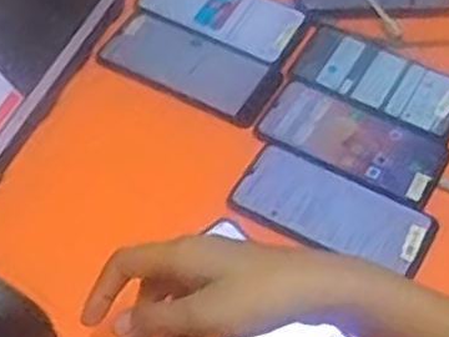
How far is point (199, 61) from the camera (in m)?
0.800
